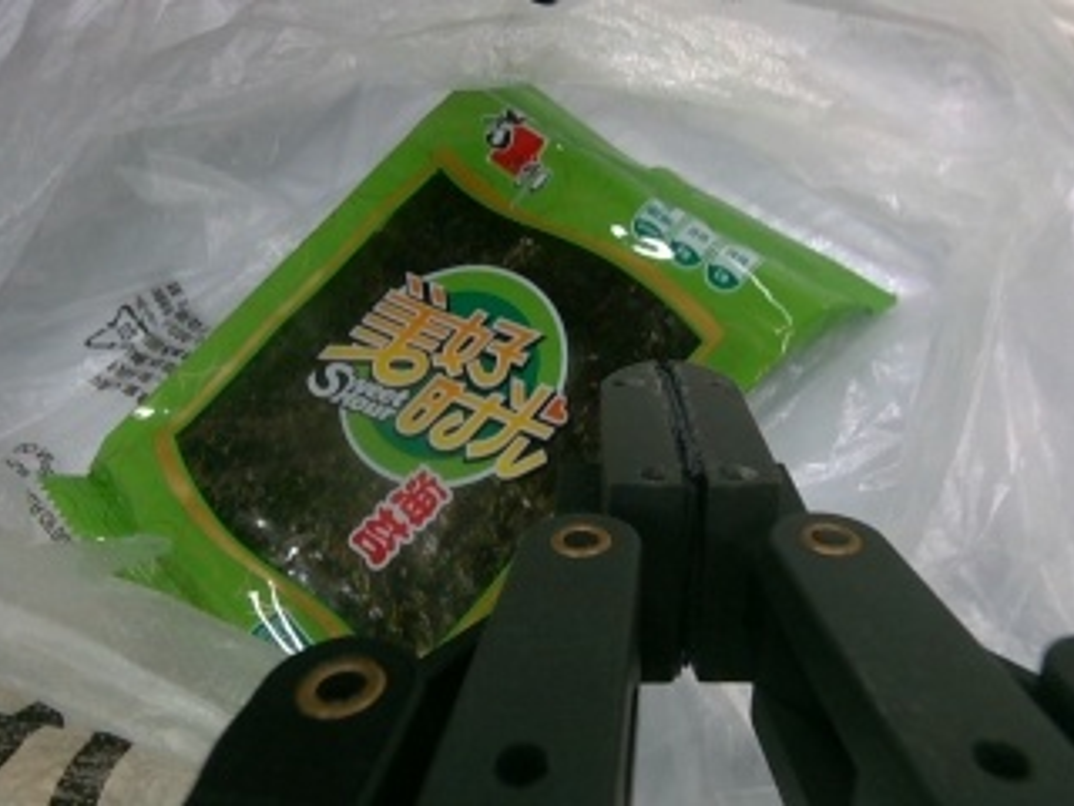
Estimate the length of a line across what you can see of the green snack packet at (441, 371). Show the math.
Physical span ≈ 13.9 cm
Edges: (155, 587), (686, 188)
Span in the image = √((686 − 155)² + (587 − 188)²) = 664 px
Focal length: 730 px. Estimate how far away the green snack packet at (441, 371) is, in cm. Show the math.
Distance = focal length × physical span / span in the image = 730 × 13.9 / 664 = 15.3 cm
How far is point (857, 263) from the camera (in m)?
0.163
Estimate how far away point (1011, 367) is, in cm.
15.0
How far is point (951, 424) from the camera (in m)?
0.147
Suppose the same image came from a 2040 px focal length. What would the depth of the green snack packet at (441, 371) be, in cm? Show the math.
Distance = focal length × physical span / span in the image = 2040 × 13.9 / 664 = 42.7 cm
